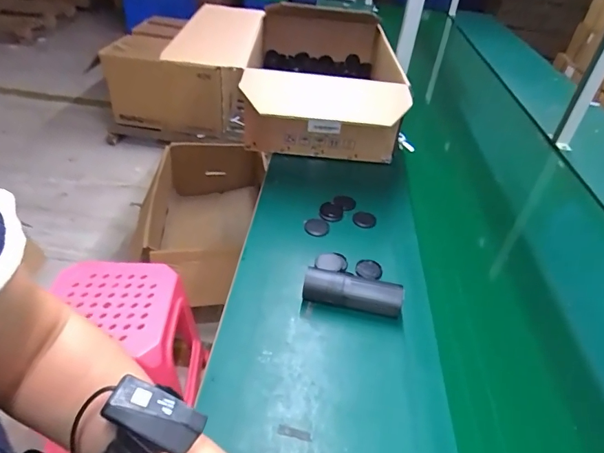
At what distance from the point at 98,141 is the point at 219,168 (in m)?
1.013

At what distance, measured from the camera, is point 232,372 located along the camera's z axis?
60.0cm

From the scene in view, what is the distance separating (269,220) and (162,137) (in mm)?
1698

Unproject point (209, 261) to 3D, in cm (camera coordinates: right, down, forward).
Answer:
(-28.6, 10.8, 130.0)

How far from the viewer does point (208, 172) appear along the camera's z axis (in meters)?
1.906

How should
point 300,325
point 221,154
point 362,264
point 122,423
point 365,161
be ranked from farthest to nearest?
point 221,154
point 365,161
point 362,264
point 300,325
point 122,423

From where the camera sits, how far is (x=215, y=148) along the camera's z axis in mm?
1872

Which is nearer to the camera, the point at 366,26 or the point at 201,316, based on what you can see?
the point at 366,26

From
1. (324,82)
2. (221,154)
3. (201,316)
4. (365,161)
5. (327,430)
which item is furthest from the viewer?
(221,154)

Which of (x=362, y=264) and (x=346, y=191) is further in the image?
(x=346, y=191)

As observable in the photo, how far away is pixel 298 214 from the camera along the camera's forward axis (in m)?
0.896

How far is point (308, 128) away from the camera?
101.7 cm

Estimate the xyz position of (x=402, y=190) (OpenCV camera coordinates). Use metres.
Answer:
(0.246, -0.090, 1.014)

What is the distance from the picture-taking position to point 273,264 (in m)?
0.793

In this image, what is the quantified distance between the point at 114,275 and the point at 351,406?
0.752 m

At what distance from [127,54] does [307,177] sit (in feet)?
5.604

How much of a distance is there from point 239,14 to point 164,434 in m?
1.372

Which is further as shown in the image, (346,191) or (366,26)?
(366,26)

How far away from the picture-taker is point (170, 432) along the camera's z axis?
31.1 cm

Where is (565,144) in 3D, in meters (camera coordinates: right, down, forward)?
(0.866, -0.269, 1.338)

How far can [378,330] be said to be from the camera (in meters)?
0.687

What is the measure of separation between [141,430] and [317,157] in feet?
2.838

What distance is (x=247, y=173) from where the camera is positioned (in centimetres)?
185.8
